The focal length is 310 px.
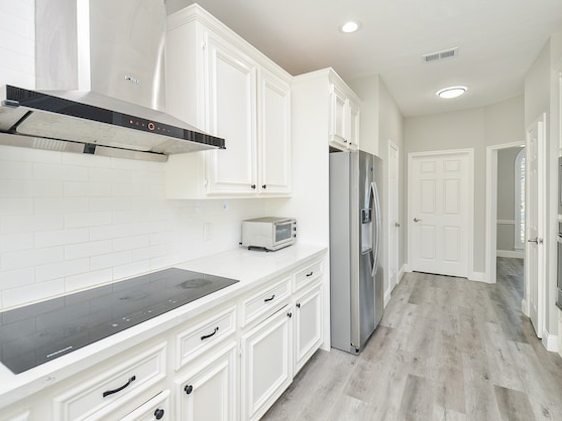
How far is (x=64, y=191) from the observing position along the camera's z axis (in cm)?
141

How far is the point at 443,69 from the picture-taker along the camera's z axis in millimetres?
3543

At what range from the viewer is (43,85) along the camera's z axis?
1263 millimetres

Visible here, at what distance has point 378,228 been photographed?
306 centimetres

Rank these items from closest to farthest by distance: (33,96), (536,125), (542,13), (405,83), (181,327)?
(33,96)
(181,327)
(542,13)
(536,125)
(405,83)

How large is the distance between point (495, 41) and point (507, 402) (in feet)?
9.85

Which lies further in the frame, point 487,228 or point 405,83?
point 487,228

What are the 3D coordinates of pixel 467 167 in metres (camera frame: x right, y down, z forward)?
(2.98, -0.69, 5.03)

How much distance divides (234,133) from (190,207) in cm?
60

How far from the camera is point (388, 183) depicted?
4227mm

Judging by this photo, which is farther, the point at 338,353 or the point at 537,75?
the point at 537,75

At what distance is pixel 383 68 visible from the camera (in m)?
3.48

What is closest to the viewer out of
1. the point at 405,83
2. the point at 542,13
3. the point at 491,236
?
the point at 542,13

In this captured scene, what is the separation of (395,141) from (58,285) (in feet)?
14.6

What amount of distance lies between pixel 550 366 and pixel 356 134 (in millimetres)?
2621

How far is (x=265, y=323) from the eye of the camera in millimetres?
1797

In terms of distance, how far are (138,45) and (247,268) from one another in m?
1.34

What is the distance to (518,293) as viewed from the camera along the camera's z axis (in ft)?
14.2

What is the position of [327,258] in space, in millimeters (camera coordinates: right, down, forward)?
(402, 418, 2694)

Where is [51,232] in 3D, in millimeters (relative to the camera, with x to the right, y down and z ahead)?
(-1054, 100, 1373)

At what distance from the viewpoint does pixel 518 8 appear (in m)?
2.41

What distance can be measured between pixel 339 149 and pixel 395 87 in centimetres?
168

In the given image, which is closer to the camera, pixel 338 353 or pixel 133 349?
pixel 133 349
